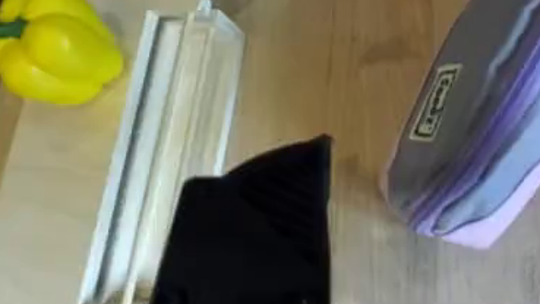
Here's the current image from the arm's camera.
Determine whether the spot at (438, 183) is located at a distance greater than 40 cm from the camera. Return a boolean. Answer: False
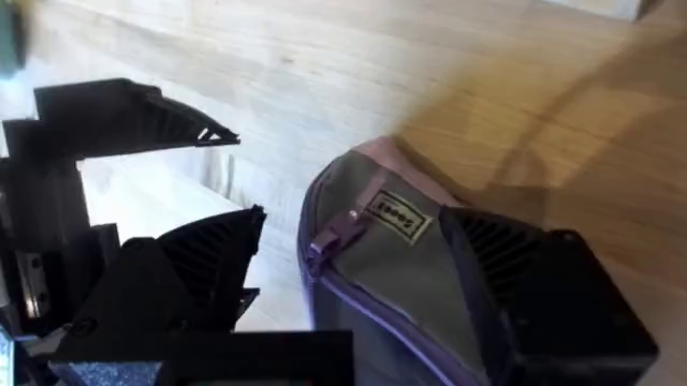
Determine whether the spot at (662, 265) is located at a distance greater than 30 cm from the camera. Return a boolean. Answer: False
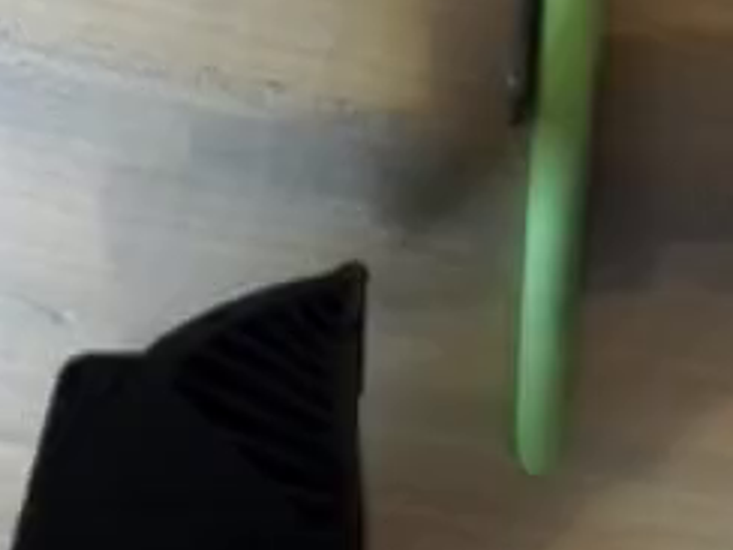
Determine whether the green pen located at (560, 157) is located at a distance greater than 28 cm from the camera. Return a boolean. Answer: False
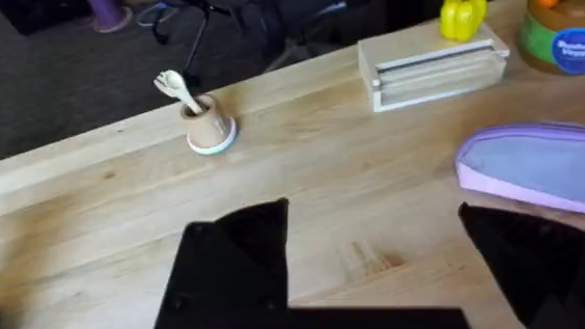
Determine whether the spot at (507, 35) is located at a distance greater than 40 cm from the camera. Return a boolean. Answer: True
